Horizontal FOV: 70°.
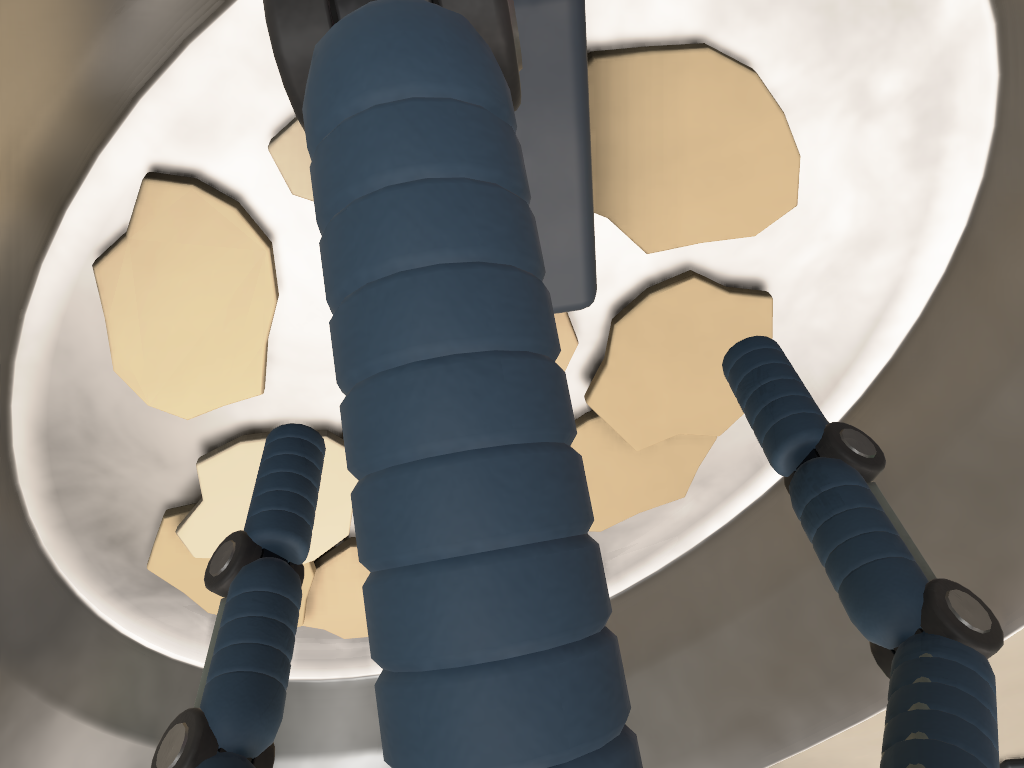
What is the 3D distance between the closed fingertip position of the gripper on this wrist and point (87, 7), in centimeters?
14.2

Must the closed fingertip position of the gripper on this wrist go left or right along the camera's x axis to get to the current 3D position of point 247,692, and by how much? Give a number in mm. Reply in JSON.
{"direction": "left", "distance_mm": 47}

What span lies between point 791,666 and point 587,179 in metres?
0.325

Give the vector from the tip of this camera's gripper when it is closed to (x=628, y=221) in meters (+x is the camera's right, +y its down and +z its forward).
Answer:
(0.055, -0.049, 0.147)

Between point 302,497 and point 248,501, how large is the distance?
248mm

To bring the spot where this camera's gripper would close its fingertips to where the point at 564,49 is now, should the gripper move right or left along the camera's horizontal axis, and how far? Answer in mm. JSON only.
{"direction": "right", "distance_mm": 21}

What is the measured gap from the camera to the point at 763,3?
0.276 meters

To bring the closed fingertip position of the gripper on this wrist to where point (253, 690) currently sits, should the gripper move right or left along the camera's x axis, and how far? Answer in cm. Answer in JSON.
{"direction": "left", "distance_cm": 4.6}

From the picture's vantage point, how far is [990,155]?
1.054ft

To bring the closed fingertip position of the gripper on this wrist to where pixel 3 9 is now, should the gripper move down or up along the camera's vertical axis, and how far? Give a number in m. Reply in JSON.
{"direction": "up", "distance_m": 0.071}

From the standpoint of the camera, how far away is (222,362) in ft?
1.151

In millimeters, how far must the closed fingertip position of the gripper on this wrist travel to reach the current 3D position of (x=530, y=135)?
105

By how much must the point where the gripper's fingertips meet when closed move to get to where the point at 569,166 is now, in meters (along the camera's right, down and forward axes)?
(0.025, -0.056, 0.091)

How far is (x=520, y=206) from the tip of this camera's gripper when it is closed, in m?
0.124

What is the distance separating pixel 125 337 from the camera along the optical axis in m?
0.337

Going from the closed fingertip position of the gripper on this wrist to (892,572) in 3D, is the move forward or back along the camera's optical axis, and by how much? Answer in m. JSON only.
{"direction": "back", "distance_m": 0.039}

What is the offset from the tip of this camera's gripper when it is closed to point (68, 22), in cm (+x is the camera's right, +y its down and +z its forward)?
(-11.9, -7.7, 2.8)

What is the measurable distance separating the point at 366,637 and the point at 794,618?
0.961 feet

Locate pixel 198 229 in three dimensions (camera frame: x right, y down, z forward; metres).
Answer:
(-0.131, -0.064, 0.306)

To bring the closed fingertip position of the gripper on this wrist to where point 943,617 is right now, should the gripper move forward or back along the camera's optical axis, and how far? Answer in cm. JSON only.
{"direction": "back", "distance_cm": 4.7}
